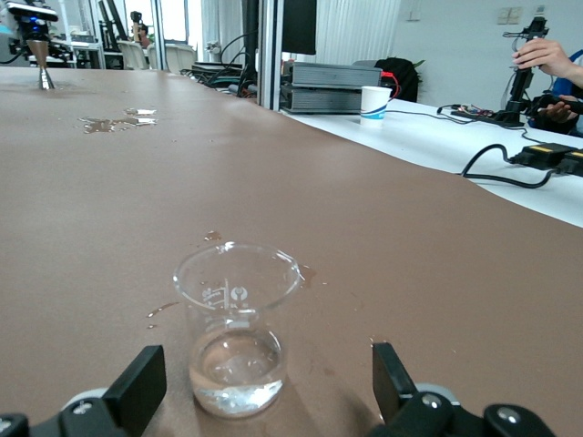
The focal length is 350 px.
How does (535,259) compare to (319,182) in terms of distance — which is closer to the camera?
(535,259)

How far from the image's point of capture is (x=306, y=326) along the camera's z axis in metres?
0.207

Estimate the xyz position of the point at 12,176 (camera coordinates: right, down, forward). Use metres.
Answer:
(-0.306, -0.048, 0.380)

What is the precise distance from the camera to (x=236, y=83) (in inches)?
53.86

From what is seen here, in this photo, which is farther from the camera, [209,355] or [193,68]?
[193,68]

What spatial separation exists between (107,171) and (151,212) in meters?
0.136

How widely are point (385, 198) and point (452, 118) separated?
78.8 centimetres

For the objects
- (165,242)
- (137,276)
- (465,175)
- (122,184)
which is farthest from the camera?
(465,175)

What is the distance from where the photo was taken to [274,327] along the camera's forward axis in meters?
0.204

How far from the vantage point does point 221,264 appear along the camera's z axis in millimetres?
167

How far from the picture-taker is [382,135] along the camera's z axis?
752mm

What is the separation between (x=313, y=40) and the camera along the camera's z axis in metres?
1.109

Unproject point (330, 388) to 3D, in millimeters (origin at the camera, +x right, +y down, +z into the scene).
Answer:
(18, 82, 170)

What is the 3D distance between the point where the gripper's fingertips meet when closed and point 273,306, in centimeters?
1.9

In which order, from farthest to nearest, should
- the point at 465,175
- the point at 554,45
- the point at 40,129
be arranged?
1. the point at 554,45
2. the point at 40,129
3. the point at 465,175

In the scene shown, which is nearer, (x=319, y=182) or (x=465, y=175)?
(x=319, y=182)

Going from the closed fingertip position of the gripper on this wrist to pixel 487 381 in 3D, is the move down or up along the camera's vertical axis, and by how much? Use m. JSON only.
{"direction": "down", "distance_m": 0.023}

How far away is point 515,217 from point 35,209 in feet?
1.546

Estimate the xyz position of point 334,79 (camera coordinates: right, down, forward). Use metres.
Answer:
(0.106, -0.363, 0.907)

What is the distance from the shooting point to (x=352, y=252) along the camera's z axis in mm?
286

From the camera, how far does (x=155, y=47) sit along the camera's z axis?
5.451 ft

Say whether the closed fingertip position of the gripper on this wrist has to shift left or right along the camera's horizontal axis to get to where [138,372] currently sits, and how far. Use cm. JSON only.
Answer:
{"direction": "left", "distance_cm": 4.4}

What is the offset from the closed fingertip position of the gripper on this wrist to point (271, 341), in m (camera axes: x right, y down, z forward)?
(-0.001, 0.006, 0.026)

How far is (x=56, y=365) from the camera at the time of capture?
0.169 meters

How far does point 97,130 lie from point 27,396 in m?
0.532

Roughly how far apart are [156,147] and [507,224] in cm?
46.2

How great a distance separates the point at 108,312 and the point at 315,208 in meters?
0.214
